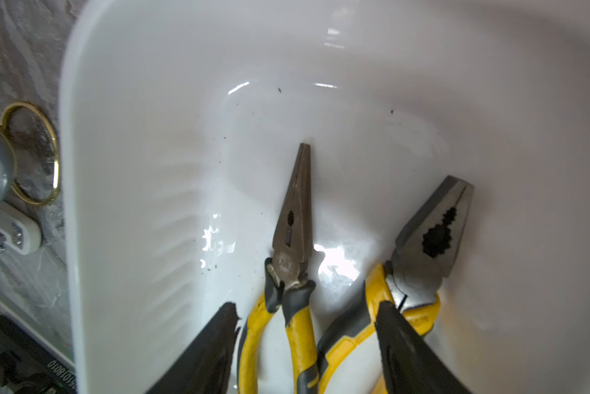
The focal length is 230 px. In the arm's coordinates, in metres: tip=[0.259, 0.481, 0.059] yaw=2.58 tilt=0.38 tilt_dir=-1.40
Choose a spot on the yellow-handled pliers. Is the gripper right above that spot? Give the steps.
Yellow-handled pliers: pixel (404, 282)
Where the gripper would land: (330, 264)
Gap right in the picture ≈ 0.038 m
Gap up in the picture ≈ 0.006 m, ignoring height (the point only appears below the landing spot because of the viewpoint)
Picture right, in the arm's axes = (cos(yaw), sin(yaw)) = (cos(2.58), sin(2.58)) = (-0.846, 0.533)
Picture up, in the arm's axes = (-sin(yaw), cos(yaw)) = (-0.533, -0.846)
Move = gap right * picture right + gap up * picture up = 0.038 * (-0.846, 0.533) + 0.006 * (-0.533, -0.846) = (-0.035, 0.015) m
New position = tip + move = (0.259, 0.481) + (-0.035, 0.015) = (0.224, 0.496) m
Length of the move = sqrt((-0.035)^2 + 0.015^2) = 0.038 m
Lined up (within 0.02 m)? 0.038 >= 0.02, so no
